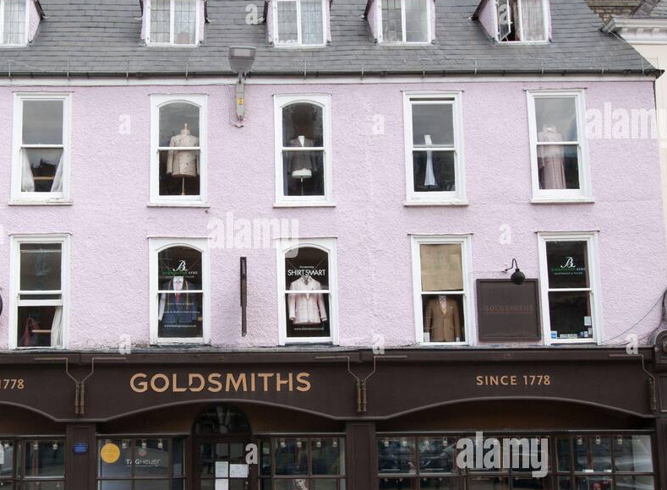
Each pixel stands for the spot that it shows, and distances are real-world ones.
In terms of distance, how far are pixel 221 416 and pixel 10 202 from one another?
228 inches

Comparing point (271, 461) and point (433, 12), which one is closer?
point (271, 461)

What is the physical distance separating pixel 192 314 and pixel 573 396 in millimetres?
7275

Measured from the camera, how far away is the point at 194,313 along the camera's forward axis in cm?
1705

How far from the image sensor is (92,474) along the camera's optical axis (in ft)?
52.3

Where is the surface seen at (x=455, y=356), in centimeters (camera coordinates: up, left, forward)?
(-208, -224, 1693)

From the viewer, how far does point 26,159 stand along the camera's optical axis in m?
17.3

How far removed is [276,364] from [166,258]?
297 centimetres

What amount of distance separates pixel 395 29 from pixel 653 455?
981 cm

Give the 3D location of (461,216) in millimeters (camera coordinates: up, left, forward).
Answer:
(544, -2459, 17850)

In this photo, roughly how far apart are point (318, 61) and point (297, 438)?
7.55m

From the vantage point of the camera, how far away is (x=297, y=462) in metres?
16.5

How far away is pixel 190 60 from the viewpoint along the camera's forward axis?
719 inches

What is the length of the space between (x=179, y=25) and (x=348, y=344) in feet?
24.9

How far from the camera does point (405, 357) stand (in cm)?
1678

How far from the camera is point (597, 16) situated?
19984mm

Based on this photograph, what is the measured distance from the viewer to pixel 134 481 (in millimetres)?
16093

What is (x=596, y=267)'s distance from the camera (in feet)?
58.8

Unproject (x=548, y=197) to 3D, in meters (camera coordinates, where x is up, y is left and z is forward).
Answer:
(0.92, -4.16, 18.08)
